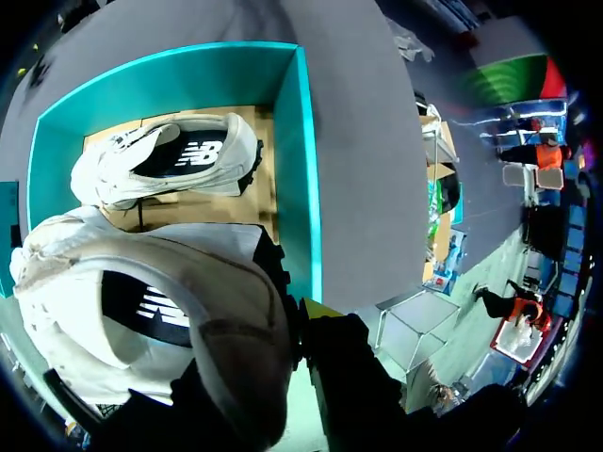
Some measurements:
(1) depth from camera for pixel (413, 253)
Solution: 376 mm
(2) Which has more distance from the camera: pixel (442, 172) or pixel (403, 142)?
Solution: Pixel (442, 172)
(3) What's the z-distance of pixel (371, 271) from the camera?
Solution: 348 mm
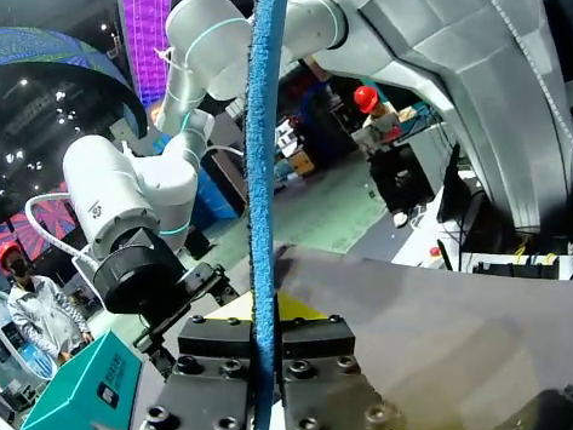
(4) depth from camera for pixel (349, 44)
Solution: 420 mm
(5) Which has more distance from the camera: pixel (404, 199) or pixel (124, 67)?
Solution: Pixel (124, 67)
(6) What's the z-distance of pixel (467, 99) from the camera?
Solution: 373 mm
